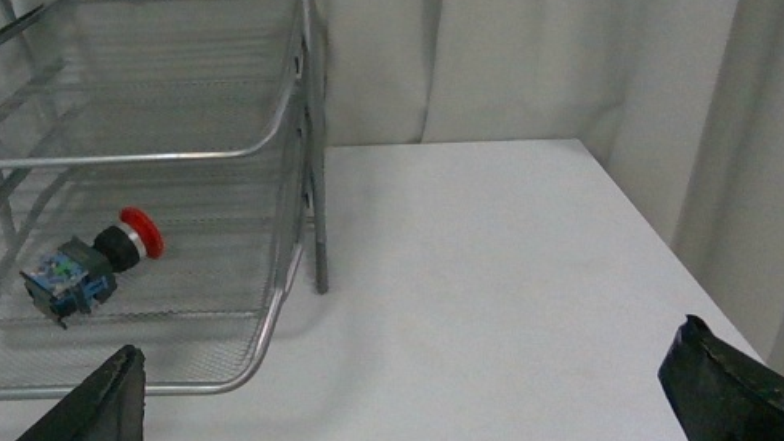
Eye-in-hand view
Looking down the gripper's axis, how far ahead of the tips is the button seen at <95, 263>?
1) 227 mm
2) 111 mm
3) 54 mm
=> 1)
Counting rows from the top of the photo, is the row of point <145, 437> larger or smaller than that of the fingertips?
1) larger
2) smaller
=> 1)
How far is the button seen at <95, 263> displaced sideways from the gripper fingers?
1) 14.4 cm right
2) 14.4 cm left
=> 2)
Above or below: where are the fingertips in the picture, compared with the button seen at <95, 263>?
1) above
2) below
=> 2)
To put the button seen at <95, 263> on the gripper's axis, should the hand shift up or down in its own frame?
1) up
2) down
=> 2)
